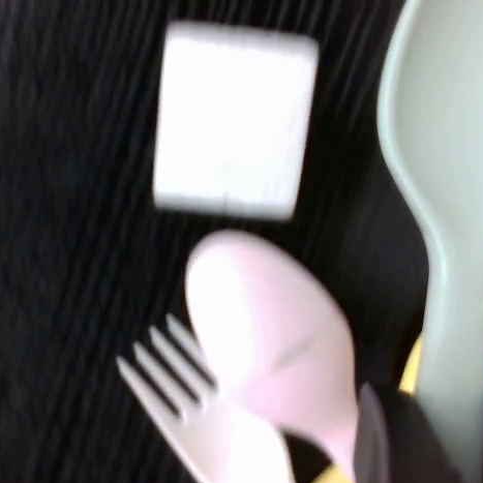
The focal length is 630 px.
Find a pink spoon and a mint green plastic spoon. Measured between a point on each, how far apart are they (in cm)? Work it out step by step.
Pink spoon: pixel (272, 331), depth ≈ 15.7 cm
Mint green plastic spoon: pixel (470, 190), depth ≈ 11.9 cm
Offset across the image ≈ 4.5 cm
Depth offset = 15.7 - 11.9 = 3.8 cm
Straight-line distance = sqrt(offset across the image^2 + depth offset^2) = sqrt(4.5^2 + 3.8^2) = 5.9 cm
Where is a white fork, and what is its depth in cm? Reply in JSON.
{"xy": [233, 452], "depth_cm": 17.7}
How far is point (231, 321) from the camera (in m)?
0.158
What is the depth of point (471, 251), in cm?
11.6
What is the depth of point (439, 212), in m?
0.118
